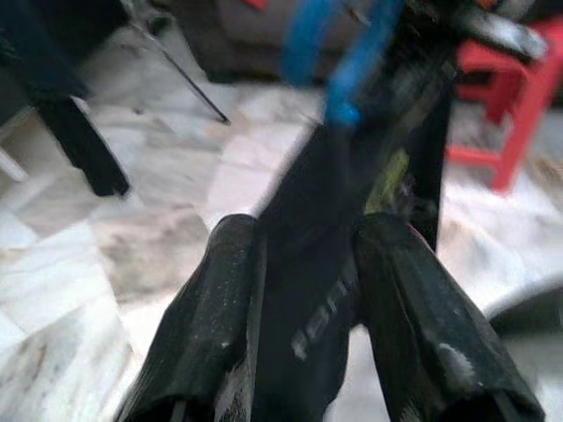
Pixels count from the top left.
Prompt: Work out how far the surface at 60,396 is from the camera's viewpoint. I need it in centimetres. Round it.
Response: 83

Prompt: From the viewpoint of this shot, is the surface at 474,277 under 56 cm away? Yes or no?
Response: No

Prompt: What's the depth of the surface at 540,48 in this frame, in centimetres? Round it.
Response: 17

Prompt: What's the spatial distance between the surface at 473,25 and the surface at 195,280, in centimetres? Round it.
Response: 18

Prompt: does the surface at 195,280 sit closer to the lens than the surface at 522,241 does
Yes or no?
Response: Yes

